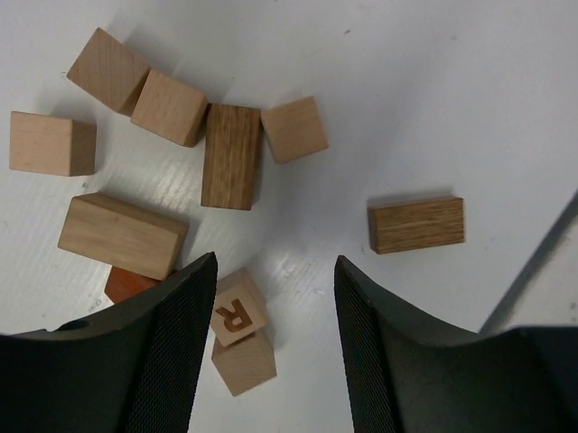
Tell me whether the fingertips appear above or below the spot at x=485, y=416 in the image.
Above.
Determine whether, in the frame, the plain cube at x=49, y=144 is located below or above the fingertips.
Above.
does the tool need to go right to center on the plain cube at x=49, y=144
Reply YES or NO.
NO.
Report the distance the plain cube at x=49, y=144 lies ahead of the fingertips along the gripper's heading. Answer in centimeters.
6.1 centimeters.
